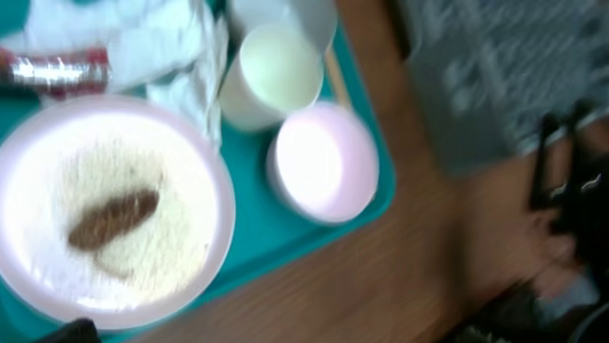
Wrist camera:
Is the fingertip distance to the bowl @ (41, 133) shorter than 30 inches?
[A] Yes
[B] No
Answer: [A]
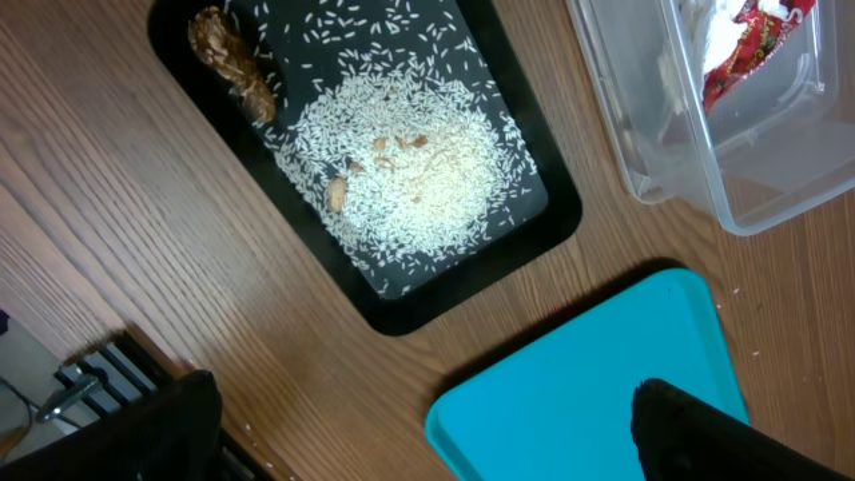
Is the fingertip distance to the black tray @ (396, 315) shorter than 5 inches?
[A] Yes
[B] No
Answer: [B]
